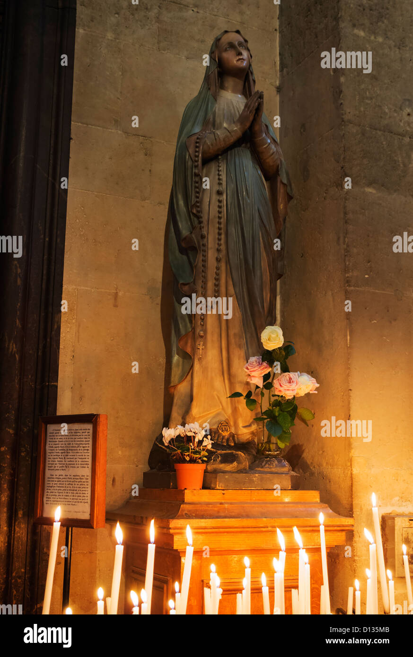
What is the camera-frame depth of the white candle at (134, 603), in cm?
162.2
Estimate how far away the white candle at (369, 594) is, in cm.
161.1
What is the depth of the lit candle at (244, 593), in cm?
162.7
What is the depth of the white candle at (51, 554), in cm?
179.1
